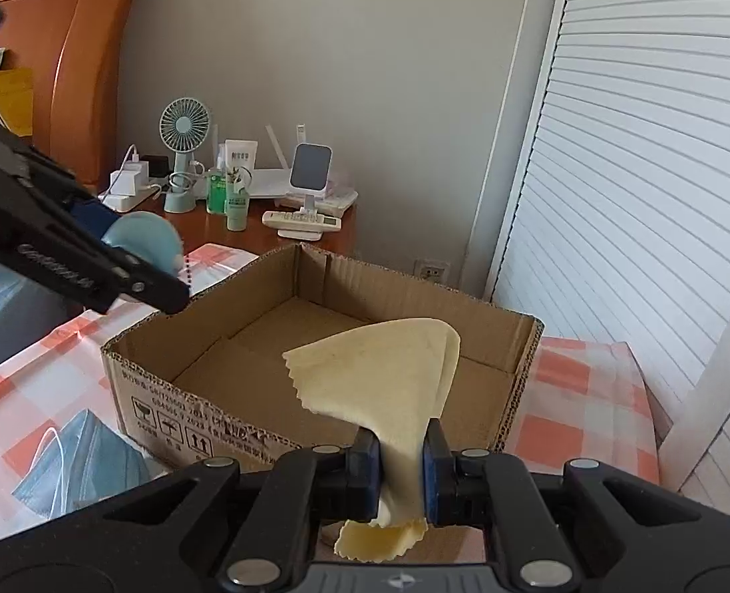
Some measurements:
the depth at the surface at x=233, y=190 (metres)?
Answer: 0.798
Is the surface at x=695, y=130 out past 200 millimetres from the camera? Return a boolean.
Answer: True
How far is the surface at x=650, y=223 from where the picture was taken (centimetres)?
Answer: 52.0
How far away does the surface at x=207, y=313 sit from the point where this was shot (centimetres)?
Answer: 39.3
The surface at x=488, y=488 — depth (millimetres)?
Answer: 80
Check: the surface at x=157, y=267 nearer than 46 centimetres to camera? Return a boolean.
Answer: True
